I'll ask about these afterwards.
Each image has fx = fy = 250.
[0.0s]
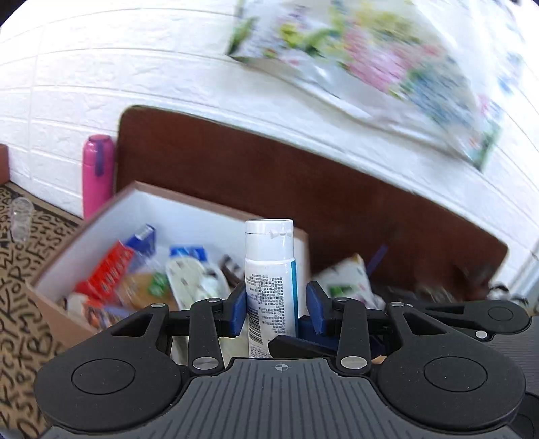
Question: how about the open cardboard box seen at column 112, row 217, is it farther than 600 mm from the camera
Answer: No

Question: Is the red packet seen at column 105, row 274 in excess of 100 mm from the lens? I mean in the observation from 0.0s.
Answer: Yes

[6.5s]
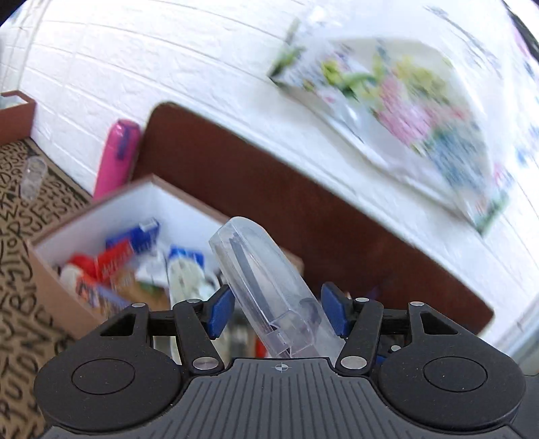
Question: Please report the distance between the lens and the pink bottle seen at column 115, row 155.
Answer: Approximately 352 mm

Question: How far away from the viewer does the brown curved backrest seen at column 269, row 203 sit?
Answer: Approximately 404 mm

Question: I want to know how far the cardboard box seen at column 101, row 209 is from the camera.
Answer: Approximately 291 mm

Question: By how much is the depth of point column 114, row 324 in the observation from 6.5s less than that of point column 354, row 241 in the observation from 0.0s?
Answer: 350 mm

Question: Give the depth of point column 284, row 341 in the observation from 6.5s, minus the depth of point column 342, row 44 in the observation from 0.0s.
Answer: -142 mm

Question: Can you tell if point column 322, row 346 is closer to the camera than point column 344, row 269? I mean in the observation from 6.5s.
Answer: Yes

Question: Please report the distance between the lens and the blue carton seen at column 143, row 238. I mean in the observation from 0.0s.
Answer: Approximately 371 mm

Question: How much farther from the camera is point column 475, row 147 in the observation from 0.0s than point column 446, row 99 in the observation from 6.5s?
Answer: 49 mm

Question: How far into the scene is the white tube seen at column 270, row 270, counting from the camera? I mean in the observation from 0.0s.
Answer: Approximately 131 mm

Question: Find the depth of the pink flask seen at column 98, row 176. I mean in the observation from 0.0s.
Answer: Approximately 336 mm

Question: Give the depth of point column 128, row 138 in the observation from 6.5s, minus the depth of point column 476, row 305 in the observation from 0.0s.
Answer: 230 mm

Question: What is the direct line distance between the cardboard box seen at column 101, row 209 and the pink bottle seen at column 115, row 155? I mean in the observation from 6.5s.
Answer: Approximately 118 mm

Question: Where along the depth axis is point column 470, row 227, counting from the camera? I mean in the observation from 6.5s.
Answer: Approximately 396 mm

